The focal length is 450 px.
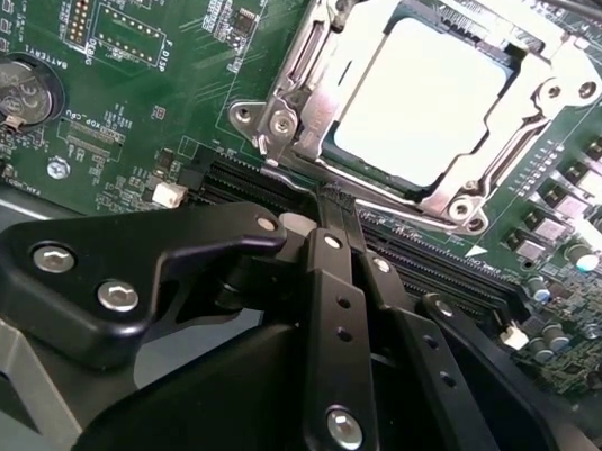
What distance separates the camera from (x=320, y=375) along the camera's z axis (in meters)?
0.072

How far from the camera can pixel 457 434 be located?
70mm

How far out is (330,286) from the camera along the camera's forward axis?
3.85 inches

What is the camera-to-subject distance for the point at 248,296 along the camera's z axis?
0.113 m

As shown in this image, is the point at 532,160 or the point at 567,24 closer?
the point at 567,24

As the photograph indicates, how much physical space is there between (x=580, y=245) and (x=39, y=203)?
8.08 inches

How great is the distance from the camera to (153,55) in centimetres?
13.7

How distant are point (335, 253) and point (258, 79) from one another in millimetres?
63

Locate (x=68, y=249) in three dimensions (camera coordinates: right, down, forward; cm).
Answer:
(-4.1, 0.4, 7.7)

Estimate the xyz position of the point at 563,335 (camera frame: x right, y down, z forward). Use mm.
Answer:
(113, 48, 191)

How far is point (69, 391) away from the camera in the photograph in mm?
65

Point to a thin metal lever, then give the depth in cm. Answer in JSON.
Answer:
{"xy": [298, 64], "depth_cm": 13.2}

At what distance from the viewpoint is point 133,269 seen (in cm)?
8.0

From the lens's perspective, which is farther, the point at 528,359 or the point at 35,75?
the point at 528,359

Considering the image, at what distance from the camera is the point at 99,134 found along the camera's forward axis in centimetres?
15.0

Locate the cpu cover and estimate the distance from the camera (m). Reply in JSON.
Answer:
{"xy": [312, 93], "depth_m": 0.136}

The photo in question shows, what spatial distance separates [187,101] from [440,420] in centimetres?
11.8

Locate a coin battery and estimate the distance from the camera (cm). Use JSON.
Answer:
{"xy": [19, 86], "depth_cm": 13.6}

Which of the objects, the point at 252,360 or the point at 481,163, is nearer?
the point at 252,360

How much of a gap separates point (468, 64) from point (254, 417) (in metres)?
0.113
